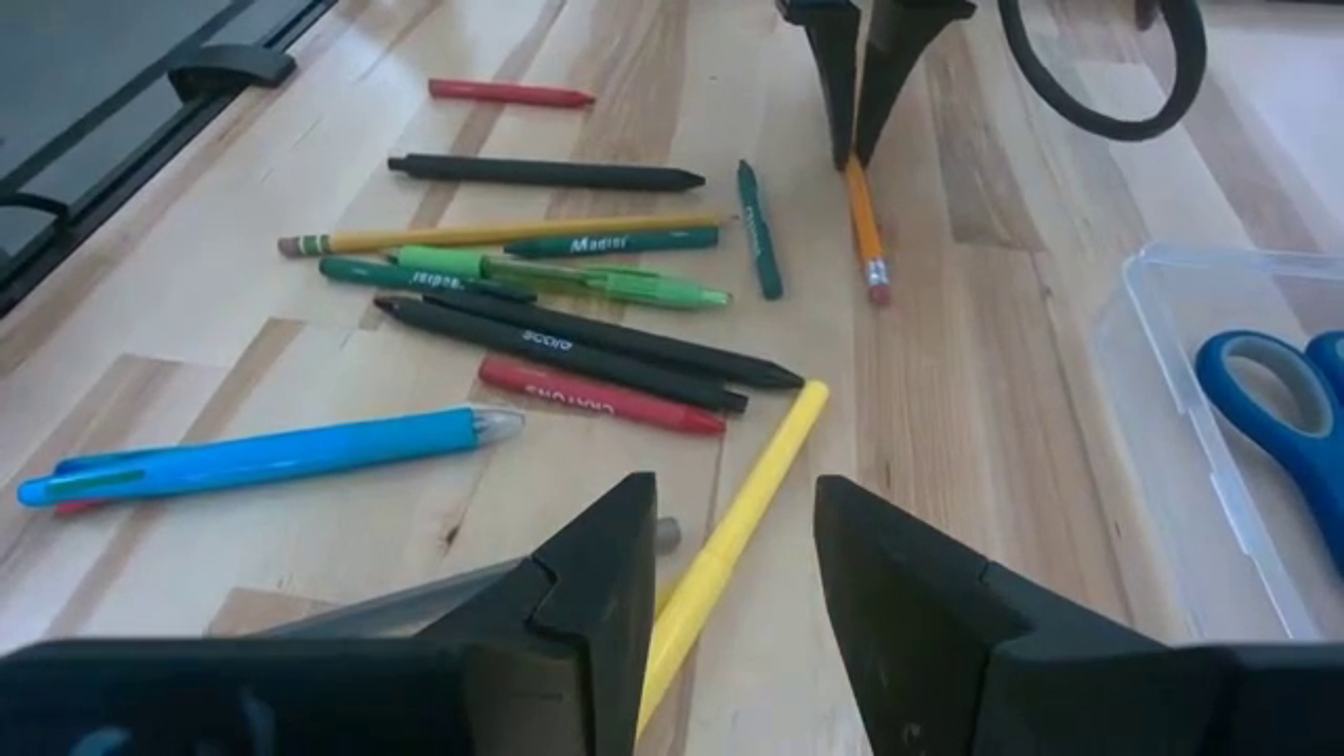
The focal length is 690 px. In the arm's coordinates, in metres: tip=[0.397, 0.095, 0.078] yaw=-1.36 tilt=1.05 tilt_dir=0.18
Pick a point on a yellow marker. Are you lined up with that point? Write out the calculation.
Yellow marker: at (740, 532)
Going straight down, the gripper lands at: (699, 675)
Gap right in the image ≈ 0.012 m
Gap up in the image ≈ 0.038 m
Image right, in the arm's axes = (cos(yaw), sin(yaw)) = (cos(-1.36), sin(-1.36)) = (0.209, -0.978)
Image up, in the arm's axes = (-sin(yaw), cos(yaw)) = (0.978, 0.209)
Move = gap right · image right + gap up · image up = 0.012 · (0.209, -0.978) + 0.038 · (0.978, 0.209) = (0.040, -0.004) m
New position = tip + move = (0.397, 0.095) + (0.040, -0.004) = (0.437, 0.091) m
Length of the move = √(0.040² + (-0.004)²) = 0.040 m
Lined up (within 0.02 m)? 0.040 ≥ 0.02, so no
